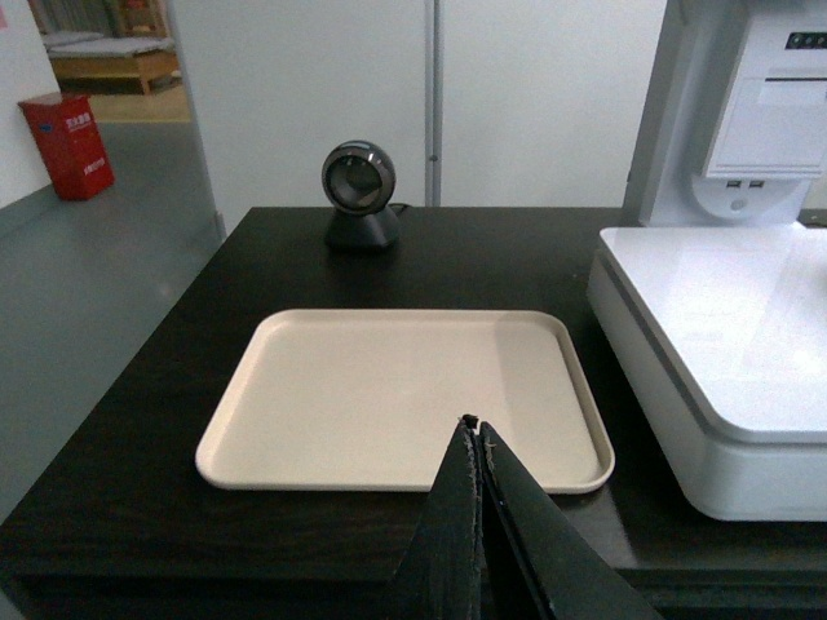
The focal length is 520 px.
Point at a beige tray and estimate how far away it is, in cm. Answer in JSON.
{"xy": [343, 399], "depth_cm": 43.8}
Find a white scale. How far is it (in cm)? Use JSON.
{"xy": [739, 425], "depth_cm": 28.8}
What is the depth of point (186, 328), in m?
0.53
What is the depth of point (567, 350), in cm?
47.8
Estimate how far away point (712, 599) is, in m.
0.32
